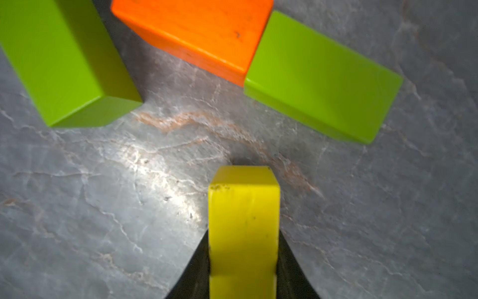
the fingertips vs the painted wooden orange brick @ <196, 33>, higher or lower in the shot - Lower.
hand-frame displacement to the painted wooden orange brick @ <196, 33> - Left 1.8 centimetres; up 9.5 centimetres; forward 1.6 centimetres.
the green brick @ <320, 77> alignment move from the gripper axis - Right 3.3 centimetres; up 8.0 centimetres.
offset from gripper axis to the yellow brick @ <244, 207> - Right 0.2 centimetres; up 3.8 centimetres.
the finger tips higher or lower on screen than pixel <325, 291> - Higher.
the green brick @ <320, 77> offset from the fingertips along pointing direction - 1.1 centimetres.
